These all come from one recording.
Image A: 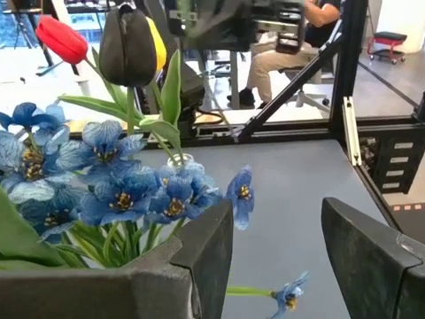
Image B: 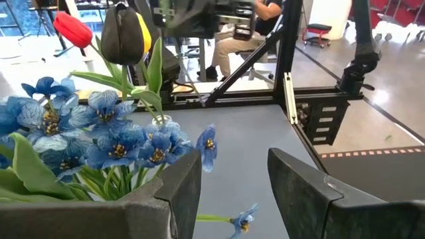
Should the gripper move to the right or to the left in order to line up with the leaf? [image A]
left
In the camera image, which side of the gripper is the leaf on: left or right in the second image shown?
left
